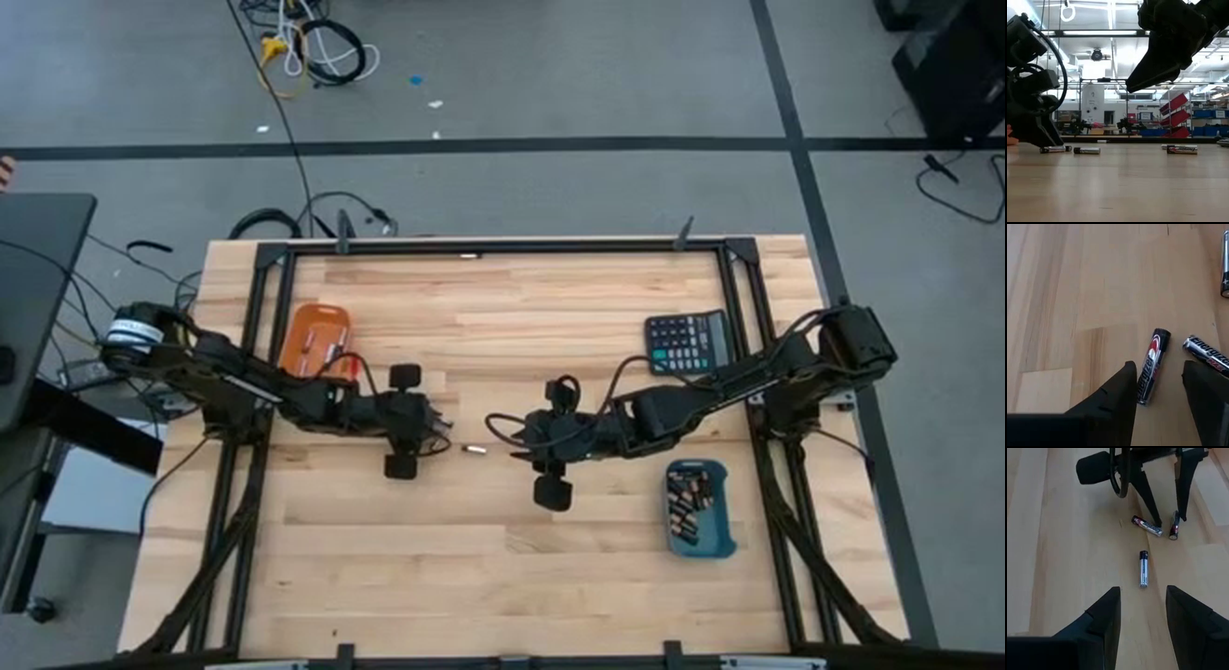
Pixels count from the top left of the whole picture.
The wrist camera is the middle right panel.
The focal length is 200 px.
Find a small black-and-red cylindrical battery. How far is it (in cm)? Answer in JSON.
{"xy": [1152, 366], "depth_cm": 10.8}
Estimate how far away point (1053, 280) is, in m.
0.164
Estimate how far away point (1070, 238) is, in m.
0.175
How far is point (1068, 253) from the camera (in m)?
0.170
